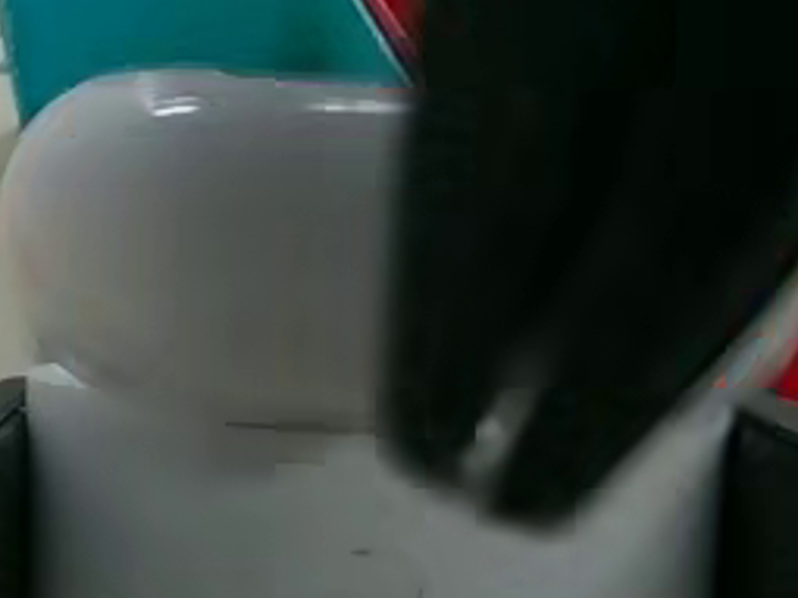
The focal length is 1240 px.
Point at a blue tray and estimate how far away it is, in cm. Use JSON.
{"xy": [298, 32], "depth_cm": 29.4}
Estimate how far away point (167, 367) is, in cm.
8.0
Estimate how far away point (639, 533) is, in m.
0.083
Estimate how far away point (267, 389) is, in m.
0.079
